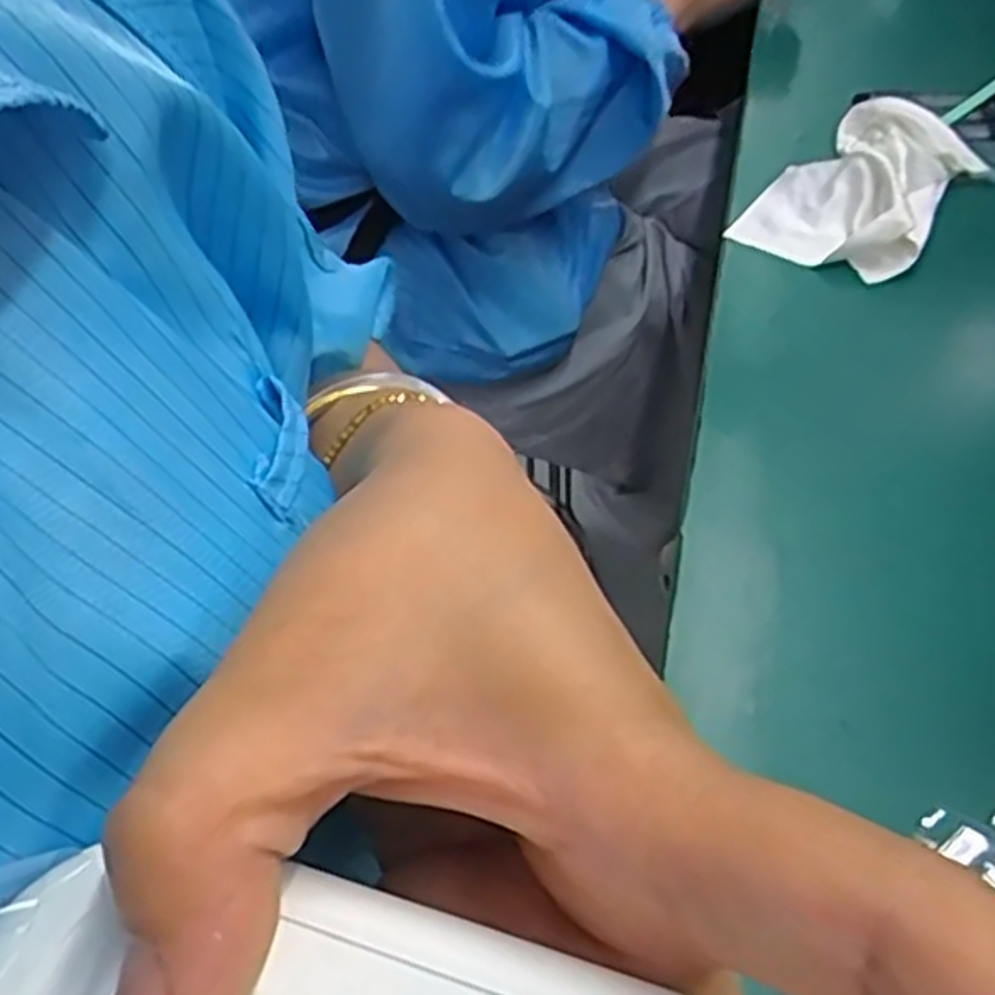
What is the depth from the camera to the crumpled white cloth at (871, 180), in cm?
53.5
